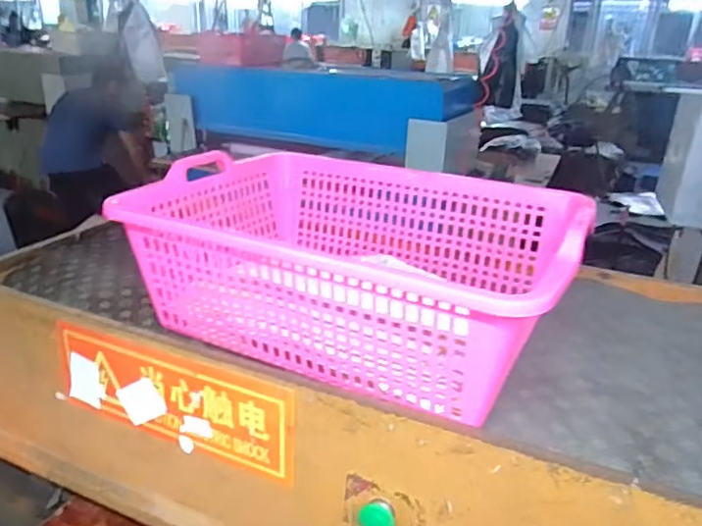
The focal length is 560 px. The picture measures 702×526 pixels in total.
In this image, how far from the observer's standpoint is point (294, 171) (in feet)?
3.019

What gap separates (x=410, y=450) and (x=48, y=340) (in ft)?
1.680

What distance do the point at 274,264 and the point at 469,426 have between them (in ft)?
0.799

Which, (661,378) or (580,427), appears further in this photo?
(661,378)

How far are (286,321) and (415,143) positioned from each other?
2.284 m

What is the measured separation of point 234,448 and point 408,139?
229.5cm

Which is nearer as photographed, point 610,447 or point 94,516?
point 610,447

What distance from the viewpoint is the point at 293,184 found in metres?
0.926

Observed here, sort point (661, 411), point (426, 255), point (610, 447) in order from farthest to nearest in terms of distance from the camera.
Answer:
point (426, 255), point (661, 411), point (610, 447)

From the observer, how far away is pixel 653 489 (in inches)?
18.63

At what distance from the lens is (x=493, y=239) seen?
79.4 centimetres

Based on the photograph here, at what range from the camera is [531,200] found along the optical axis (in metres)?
0.760

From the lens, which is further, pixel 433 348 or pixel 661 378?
pixel 661 378

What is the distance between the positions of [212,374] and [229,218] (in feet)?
0.883

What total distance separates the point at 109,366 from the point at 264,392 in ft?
0.757

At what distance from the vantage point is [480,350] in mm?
487

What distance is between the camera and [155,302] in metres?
0.686

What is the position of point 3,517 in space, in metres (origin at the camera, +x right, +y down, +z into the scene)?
(-0.553, 0.405, 0.896)

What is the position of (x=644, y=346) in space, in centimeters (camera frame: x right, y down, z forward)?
(38.8, 11.1, 74.4)

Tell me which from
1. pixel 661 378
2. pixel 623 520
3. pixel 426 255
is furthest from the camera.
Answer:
pixel 426 255

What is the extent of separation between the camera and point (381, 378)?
56.2 centimetres

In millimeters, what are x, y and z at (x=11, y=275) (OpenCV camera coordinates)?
(-529, 19, 876)

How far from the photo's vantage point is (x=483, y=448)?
0.522 m
